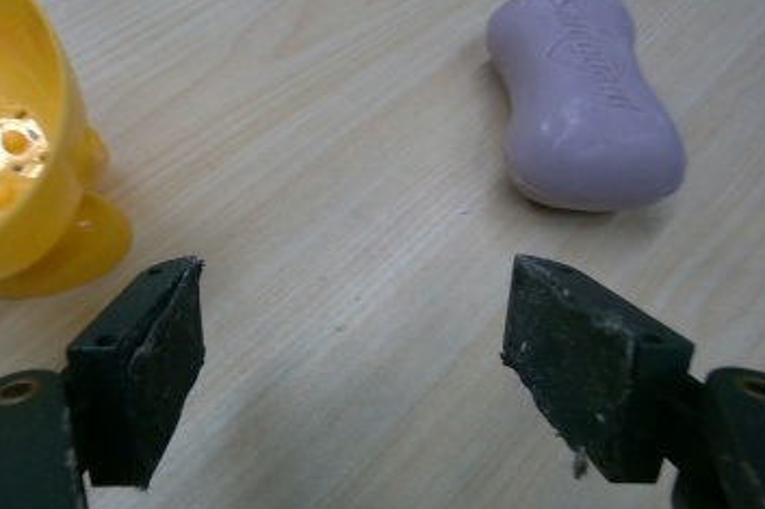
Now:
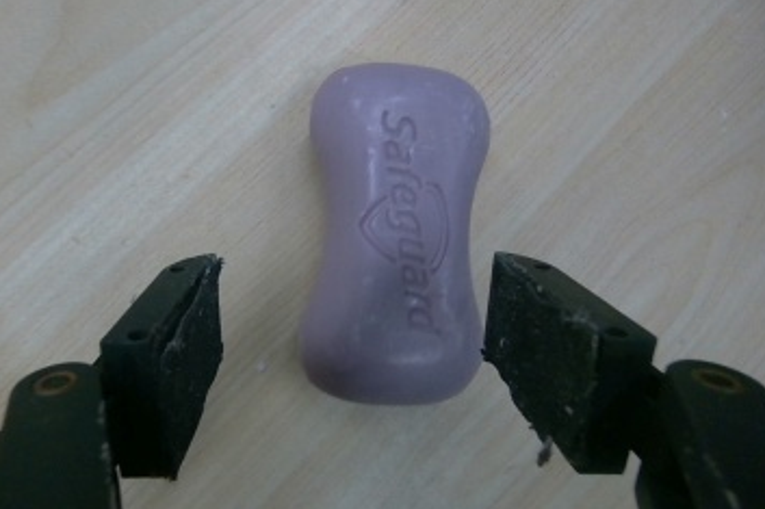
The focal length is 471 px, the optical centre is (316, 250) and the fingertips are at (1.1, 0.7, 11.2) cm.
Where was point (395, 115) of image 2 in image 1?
out of view
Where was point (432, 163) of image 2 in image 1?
[596, 18]
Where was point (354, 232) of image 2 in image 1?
[545, 62]
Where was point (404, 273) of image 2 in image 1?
[596, 77]
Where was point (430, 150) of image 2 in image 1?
[592, 12]
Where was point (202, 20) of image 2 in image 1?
[409, 6]
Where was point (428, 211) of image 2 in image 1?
[601, 42]
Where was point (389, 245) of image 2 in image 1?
[577, 62]
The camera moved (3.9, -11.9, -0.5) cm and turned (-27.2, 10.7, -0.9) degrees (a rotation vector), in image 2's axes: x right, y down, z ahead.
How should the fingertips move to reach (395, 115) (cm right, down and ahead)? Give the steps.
In image 1: out of view, so can't triangulate
Depth by eye ≈ 12.2 cm
Right of the camera = (x - centre x) * depth / focal length = (395 - 316) * 12.2 / 471 = 2.0 cm
Down from the camera = (y - centre y) * depth / focal length = (115 - 250) * 12.2 / 471 = -3.5 cm
Offset = (right, down, depth) - fingertips = (2.0, -3.5, 12.2) - (1.1, 0.7, 11.2) = (0.9, -4.2, 1.0) cm
Between the fingers? no
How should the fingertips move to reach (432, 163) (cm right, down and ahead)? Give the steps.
In image 1: (596, 18)
Lens distortion: small
Without the rotation = (596, 18) rotated by (27.2, -10.7, 0.9) degrees = (588, -316)
Parallax in y = -316 - 163 = -479 px
Pixels from centre = -316 - 250 = -566 px
Depth = (focal length * move down - pixels from centre * move ahead) / parallax = (471 * (-11.9) - (-566) * (-0.5)) / (-479) = (-5604.9 - 283) / (-479) = -5887.9 / (-479) = 12.3 cm
Right of the camera = (x - centre x) * depth / focal length = (432 - 316) * 12.3 / 471 = 3.0 cm
Down from the camera = (y - centre y) * depth / focal length = (163 - 250) * 12.3 / 471 = -2.3 cm
Offset = (right, down, depth) - fingertips = (3.0, -2.3, 12.3) - (1.1, 0.7, 11.2) = (1.9, -3.0, 1.1) cm
Between the fingers? no
